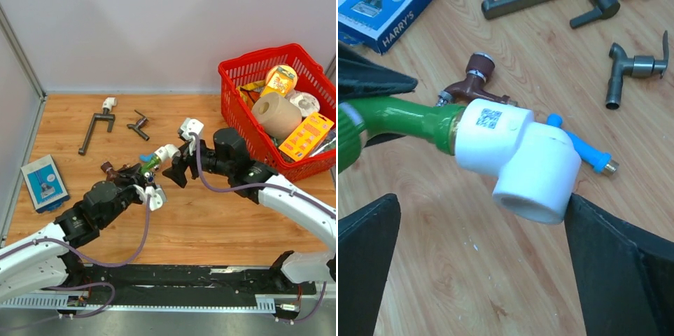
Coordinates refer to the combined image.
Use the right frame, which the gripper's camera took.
**Question:** tcp to the white elbow fitting at pixel x=518, y=157 along the approach axis, how far
(in cm)
**Answer:** 0.7cm

**Question:** Does the white elbow fitting at pixel x=518, y=157 lie left or right of the jaws?
**Answer:** right

**Question:** Can you see if the dark grey faucet at pixel x=635, y=66 is left of the fingertips? Answer yes or no.
**Answer:** no

**Question:** Is the gap between the fingertips and the brown faucet at pixel x=474, y=78 smaller than 68cm? Answer yes or no.
**Answer:** yes

**Question:** Would the dark grey faucet at pixel x=635, y=66 remain out ahead of the end effector after it moves 60cm forward? Answer yes or no.
**Answer:** no

